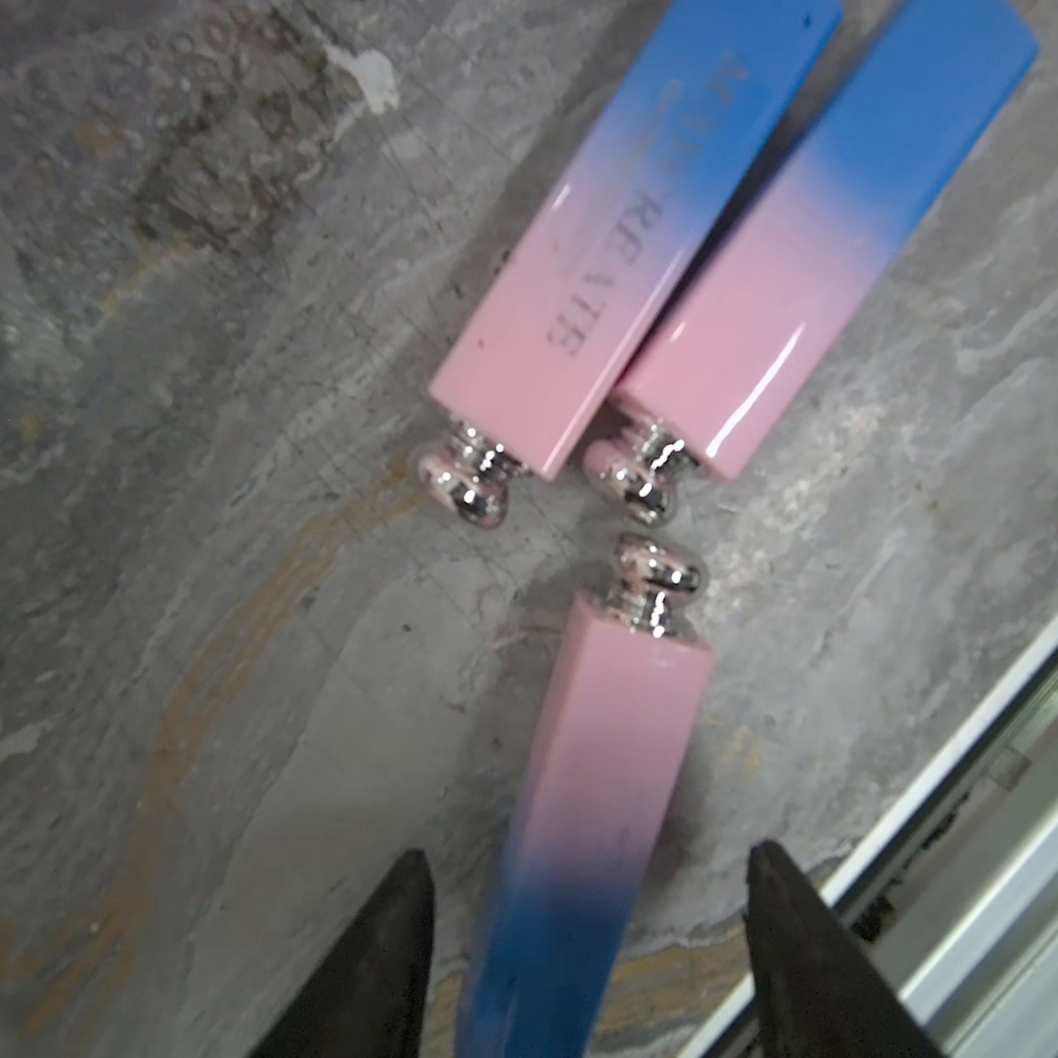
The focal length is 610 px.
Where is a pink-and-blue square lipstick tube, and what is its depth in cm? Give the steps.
Pixel: (737, 345)
Edges: (754, 204), (871, 288)
Apparent span = √((871 − 754)² + (288 − 204)²) = 144 px
Actual span ≈ 1.9 cm
Distance = focal length × actual span / apparent span = 610 × 1.9 / 144 = 8.0 cm
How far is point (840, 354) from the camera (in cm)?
10.1
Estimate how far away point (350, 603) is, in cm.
9.7
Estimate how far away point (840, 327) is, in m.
0.082
